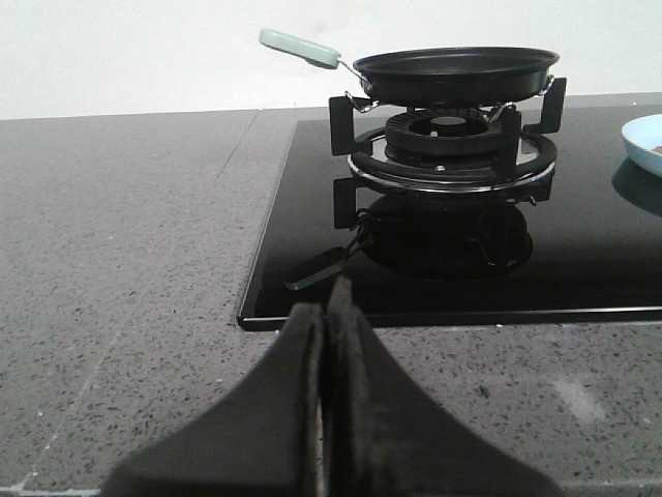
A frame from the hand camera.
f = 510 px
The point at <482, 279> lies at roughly 10.9 in from the camera.
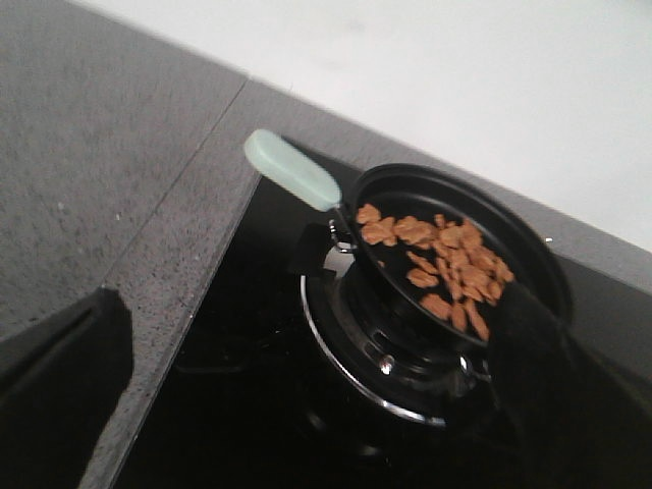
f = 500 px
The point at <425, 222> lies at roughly 14.9 in from the camera.
